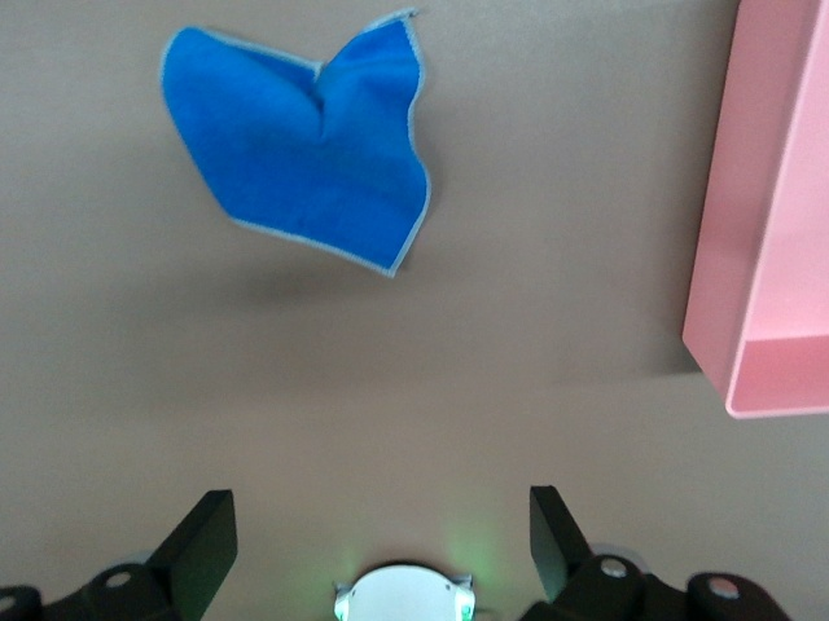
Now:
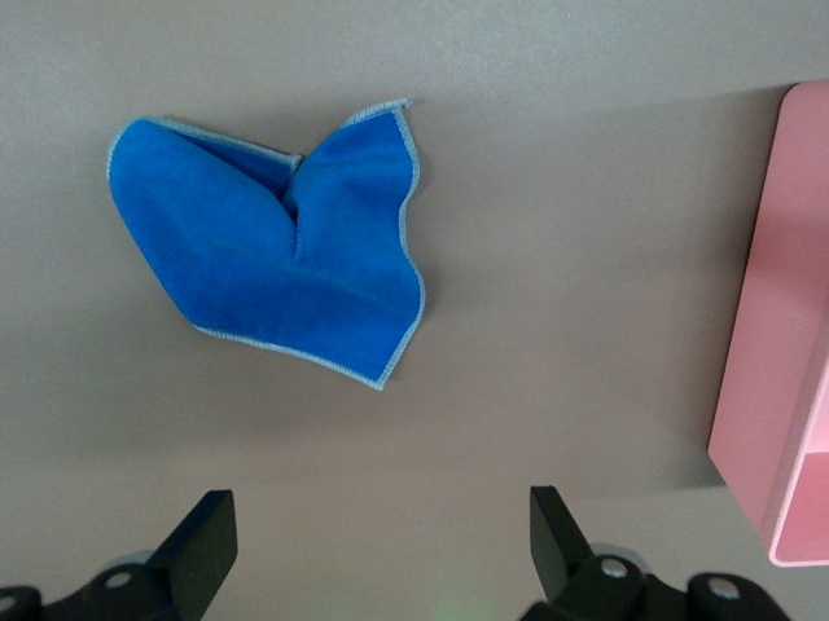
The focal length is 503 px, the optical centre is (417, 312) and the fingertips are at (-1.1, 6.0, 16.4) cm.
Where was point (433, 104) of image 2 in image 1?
[436, 12]
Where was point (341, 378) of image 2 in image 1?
[357, 267]
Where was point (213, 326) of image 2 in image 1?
[247, 219]
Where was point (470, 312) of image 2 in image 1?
[470, 203]
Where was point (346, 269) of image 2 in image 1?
[364, 155]
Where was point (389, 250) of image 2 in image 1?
[399, 145]
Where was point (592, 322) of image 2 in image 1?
[576, 215]
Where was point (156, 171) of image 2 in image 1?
[203, 70]
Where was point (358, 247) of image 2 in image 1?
[372, 138]
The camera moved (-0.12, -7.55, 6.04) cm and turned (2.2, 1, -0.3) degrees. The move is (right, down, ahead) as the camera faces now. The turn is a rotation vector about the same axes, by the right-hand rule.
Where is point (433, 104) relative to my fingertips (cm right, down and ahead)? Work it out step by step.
Same point in image 1: (436, 12)
Lens distortion: small
Corrected for the turn = (436, 12) rotated by (-2.2, -1, 0.3) degrees = (428, 38)
Parallax in y = 38 - 104 = -66 px
Pixels from centre = 38 - 312 = -274 px
Depth = (focal length * move down - pixels from centre * move ahead) / parallax = (503 * (-7.55) - (-274) * 6.04) / (-66) = (-3797.65 - (-1654.96)) / (-66) = -2142.69 / (-66) = 32.5 cm
Right of the camera = (x - centre x) * depth / focal length = (433 - 417) * 32.5 / 503 = 1.0 cm
Down from the camera = (y - centre y) * depth / focal length = (104 - 312) * 32.5 / 503 = -13.4 cm
From the fingertips = (right, down, depth) - fingertips = (1.0, -13.4, 32.5) - (-1.1, 6.0, 16.4) = (2.1, -19.4, 16.1) cm
Between the fingers? no
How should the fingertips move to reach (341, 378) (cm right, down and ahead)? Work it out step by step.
Same point in image 1: (357, 267)
Lens distortion: small
Corrected for the turn = (357, 267) rotated by (-2.2, -1, 0.3) degrees = (348, 286)
Parallax in y = 286 - 378 = -92 px
Pixels from centre = 286 - 312 = -26 px
Depth = (focal length * move down - pixels from centre * move ahead) / parallax = (503 * (-7.55) - (-26) * 6.04) / (-92) = (-3797.65 - (-157.04)) / (-92) = -3640.61 / (-92) = 39.6 cm
Right of the camera = (x - centre x) * depth / focal length = (341 - 417) * 39.6 / 503 = -6.0 cm
Down from the camera = (y - centre y) * depth / focal length = (378 - 312) * 39.6 / 503 = 5.2 cm
From the fingertips = (right, down, depth) - fingertips = (-6.0, 5.2, 39.6) - (-1.1, 6.0, 16.4) = (-4.9, -0.8, 23.2) cm
Between the fingers? no
